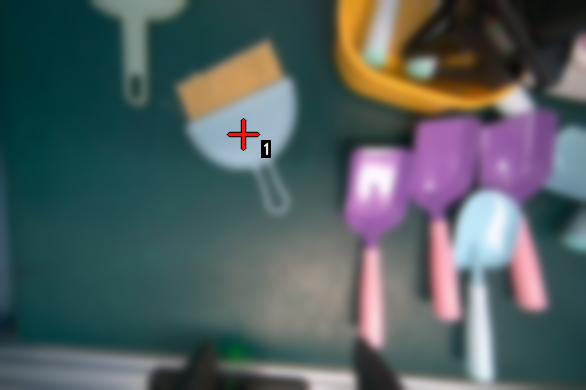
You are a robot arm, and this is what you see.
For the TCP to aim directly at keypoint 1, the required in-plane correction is 45mm to the left and 37mm up.
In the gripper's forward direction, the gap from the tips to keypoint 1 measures 194mm.
